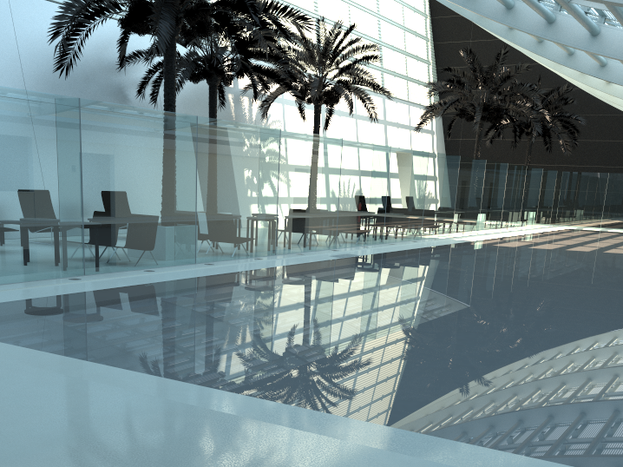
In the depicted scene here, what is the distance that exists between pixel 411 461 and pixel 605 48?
1431 centimetres

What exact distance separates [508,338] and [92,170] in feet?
22.8

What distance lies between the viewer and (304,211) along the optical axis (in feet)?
58.8

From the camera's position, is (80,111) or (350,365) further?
(80,111)

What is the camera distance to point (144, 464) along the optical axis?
161 inches

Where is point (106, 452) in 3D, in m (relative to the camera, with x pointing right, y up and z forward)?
(-1.21, -1.26, 4.25)

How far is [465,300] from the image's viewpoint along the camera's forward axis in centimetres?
1166

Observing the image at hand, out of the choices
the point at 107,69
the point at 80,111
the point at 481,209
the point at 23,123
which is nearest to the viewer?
the point at 23,123

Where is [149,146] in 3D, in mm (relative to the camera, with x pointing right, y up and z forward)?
(-2733, 1431, 13263)

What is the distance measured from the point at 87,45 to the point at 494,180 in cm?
1597

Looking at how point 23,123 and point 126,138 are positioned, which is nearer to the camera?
point 23,123

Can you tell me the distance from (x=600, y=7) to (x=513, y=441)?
10.9m

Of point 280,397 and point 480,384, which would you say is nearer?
point 280,397

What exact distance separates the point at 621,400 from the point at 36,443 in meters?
4.64

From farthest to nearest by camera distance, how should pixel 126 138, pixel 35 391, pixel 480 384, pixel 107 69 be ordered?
pixel 107 69
pixel 126 138
pixel 480 384
pixel 35 391

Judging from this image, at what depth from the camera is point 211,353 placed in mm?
7187

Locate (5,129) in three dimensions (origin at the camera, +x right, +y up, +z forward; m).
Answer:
(-4.18, 1.39, 10.72)

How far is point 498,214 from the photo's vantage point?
1232 inches

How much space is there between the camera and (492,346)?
8.22 meters

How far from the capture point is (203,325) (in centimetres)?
863

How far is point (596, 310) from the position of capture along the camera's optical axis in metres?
11.3

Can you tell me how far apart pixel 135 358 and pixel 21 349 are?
3.67 ft

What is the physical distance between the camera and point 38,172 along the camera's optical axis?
1122 cm
